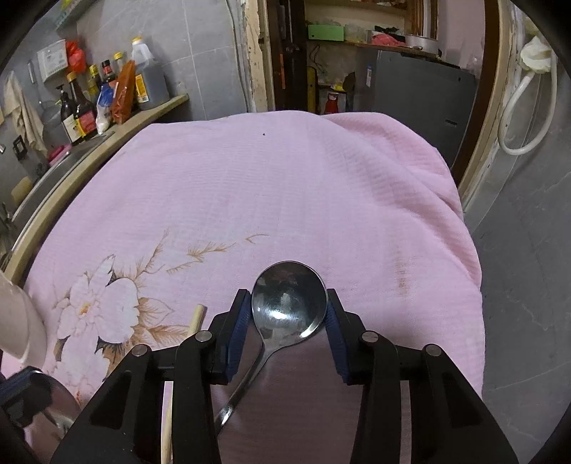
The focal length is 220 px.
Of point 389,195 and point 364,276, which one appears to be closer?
point 364,276

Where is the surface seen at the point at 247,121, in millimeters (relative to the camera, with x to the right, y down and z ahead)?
(-46, -153, 256)

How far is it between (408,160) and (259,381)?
21.2cm

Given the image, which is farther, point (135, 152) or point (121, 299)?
point (135, 152)

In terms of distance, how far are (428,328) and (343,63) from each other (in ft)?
6.190

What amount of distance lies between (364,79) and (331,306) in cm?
110.7

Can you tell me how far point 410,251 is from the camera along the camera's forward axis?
126 millimetres

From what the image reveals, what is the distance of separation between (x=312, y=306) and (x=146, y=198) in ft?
0.608

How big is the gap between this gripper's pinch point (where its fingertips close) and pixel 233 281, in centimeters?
3.3

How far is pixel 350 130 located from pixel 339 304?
190mm

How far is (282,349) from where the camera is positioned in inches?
4.09

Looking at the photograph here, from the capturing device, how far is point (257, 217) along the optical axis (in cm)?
15.9

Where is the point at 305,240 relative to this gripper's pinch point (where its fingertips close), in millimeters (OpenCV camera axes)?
(13, -35, 15)

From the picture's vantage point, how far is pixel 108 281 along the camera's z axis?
0.428 ft

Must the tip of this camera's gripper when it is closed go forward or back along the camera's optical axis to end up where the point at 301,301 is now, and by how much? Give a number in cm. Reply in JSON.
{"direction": "back", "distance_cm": 2.6}

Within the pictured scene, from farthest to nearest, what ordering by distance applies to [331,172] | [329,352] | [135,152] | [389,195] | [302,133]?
[135,152], [302,133], [331,172], [389,195], [329,352]

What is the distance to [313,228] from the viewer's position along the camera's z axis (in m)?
0.149

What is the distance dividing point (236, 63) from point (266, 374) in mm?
641

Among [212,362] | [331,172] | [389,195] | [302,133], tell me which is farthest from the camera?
[302,133]

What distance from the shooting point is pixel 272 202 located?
166mm

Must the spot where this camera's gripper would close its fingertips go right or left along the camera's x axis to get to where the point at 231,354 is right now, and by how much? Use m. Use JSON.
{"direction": "left", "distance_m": 0.021}

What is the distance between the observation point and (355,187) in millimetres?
166

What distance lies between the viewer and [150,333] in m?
0.110

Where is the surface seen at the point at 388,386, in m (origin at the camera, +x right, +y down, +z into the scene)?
(0.032, 0.045, 0.050)

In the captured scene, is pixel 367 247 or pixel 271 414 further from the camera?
pixel 367 247

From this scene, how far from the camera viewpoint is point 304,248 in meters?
0.140

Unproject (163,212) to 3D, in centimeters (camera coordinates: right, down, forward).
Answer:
(-10.4, -2.2, 17.0)
